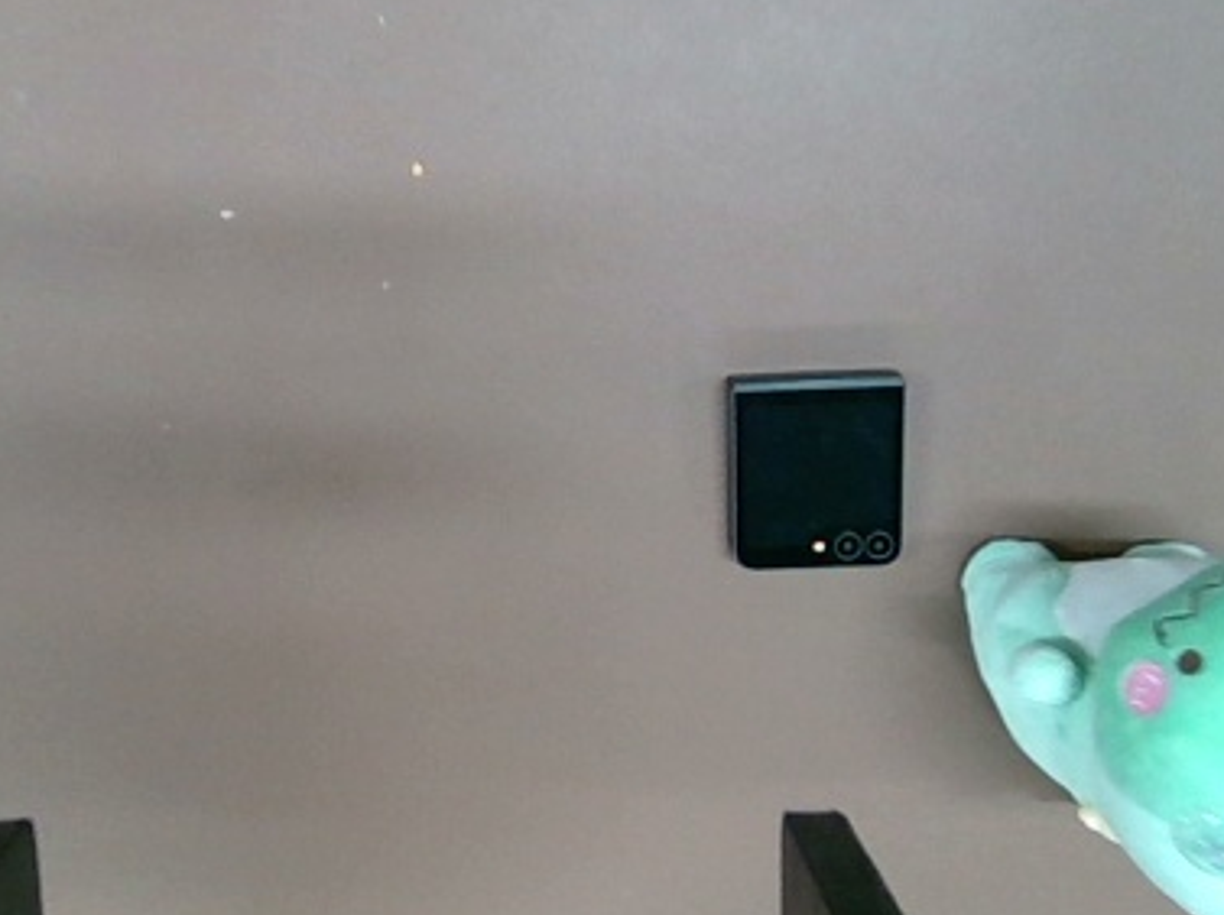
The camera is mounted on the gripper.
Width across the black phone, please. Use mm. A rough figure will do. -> 70 mm
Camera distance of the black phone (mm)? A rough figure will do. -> 524 mm
